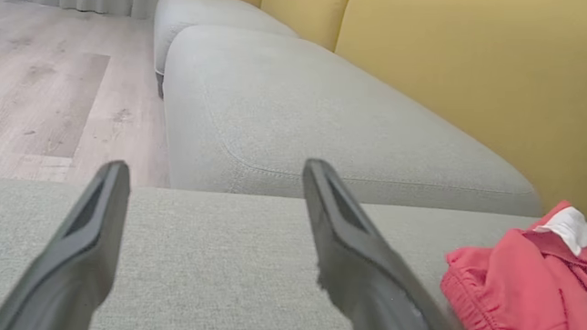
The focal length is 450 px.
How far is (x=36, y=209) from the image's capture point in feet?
1.131

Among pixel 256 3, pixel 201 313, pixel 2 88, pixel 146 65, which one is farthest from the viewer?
pixel 256 3

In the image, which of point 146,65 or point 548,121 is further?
point 146,65

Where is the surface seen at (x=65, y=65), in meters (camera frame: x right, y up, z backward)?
(-1.026, 0.450, -1.856)

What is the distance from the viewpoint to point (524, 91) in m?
0.912

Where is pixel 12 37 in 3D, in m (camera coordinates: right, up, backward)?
(-1.465, 0.668, -2.078)

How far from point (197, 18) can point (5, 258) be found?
1.541 metres

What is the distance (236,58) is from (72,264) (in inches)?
40.96

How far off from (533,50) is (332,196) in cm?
94.8

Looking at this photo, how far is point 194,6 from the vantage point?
1913 millimetres

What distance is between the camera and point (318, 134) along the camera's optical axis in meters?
0.716

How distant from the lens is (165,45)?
169.5cm

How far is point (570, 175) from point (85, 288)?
2.922 ft

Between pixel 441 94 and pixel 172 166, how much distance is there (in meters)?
0.667

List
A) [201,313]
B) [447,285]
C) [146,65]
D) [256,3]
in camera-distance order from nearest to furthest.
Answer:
1. [201,313]
2. [447,285]
3. [146,65]
4. [256,3]

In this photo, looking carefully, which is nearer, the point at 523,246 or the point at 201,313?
the point at 201,313

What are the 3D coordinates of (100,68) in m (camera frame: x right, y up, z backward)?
(-0.887, 0.446, -1.921)

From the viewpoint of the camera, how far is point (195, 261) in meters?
0.326

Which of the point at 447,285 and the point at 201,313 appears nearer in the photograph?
the point at 201,313

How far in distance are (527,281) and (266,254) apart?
0.576ft

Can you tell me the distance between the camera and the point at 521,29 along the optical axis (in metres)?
0.934

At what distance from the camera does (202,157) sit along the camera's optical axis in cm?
69.4

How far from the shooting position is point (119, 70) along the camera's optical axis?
196.0 cm
